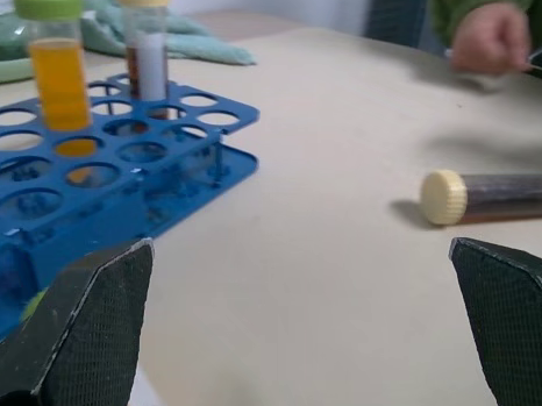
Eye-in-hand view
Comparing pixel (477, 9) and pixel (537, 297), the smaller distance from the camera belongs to pixel (537, 297).
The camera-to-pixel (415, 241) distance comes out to 27.5 centimeters.
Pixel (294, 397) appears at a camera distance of 17.9 centimeters.
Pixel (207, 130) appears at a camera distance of 28.8 centimeters.
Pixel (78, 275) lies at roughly 7.3 centimeters from the camera.
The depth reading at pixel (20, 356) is 5.9 centimeters.
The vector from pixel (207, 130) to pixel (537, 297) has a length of 23.8 centimeters.
